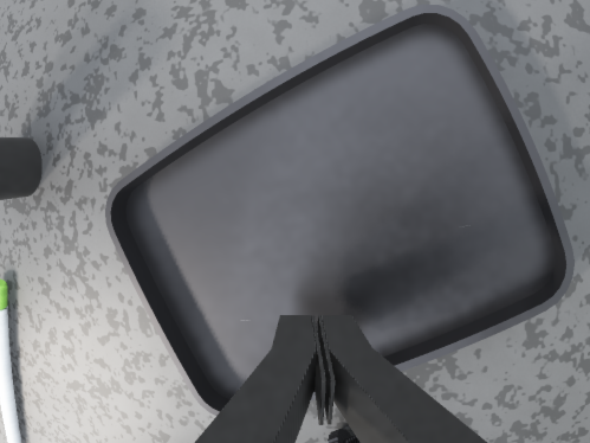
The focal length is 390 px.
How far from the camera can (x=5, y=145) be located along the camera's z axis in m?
0.133

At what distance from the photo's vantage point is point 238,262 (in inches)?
5.05

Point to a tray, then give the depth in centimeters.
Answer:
(348, 209), 11.7 centimeters

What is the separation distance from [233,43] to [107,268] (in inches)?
3.96

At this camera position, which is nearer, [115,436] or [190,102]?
[190,102]

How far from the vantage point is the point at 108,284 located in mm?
149

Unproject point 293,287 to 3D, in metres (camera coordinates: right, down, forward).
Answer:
(0.000, 0.021, 0.124)

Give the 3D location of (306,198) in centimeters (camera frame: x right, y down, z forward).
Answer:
(0.4, -0.7, 12.0)

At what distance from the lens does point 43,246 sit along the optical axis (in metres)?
0.157

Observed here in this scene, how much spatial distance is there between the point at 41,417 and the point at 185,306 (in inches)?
5.89

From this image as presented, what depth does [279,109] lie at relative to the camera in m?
0.118

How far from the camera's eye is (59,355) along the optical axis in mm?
165

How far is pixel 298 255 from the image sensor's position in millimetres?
123

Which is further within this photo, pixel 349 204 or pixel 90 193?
pixel 90 193

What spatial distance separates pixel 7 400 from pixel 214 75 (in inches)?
8.86

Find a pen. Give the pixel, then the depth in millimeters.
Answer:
(4, 361), 172 millimeters

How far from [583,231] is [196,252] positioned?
0.129 metres

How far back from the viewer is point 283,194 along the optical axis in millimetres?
121
